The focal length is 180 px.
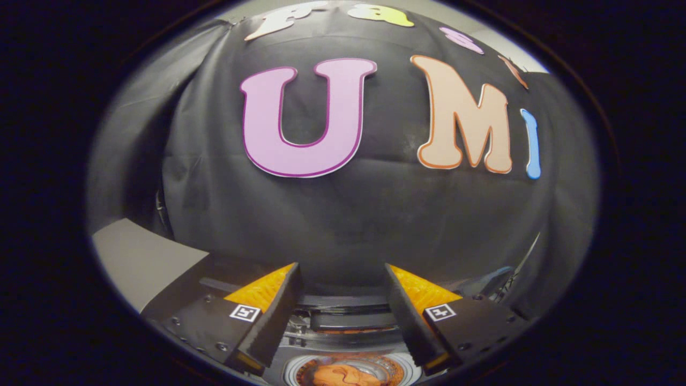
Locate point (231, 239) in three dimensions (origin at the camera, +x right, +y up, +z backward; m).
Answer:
(-0.337, -0.132, -0.423)

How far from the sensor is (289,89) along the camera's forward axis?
302 mm

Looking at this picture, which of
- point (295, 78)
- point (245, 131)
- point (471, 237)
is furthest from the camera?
point (471, 237)

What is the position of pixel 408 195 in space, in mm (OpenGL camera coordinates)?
(131, 10, -362)

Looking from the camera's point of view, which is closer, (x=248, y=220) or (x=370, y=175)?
(x=370, y=175)

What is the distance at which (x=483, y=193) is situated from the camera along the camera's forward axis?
0.36 meters

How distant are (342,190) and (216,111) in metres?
0.43

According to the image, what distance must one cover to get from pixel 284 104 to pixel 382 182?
29.2cm

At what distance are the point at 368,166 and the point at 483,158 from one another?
11.65 inches

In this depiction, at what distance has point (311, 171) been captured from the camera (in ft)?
1.17

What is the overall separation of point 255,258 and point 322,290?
0.752 feet

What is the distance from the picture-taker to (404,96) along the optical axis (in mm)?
290

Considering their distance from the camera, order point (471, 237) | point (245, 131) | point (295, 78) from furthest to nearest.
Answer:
point (471, 237), point (245, 131), point (295, 78)

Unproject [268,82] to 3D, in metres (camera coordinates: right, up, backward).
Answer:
(-0.187, 0.318, -0.293)

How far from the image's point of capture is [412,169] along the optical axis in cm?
34.2

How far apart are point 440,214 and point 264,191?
42.2 cm

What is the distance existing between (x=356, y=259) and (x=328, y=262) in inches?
2.87

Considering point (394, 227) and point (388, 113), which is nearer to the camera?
point (388, 113)

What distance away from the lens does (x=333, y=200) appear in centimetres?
37.7

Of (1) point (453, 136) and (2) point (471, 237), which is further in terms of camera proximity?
(2) point (471, 237)

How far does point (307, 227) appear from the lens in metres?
0.40

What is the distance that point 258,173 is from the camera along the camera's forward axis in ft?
1.21

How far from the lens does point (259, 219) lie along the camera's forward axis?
0.40m
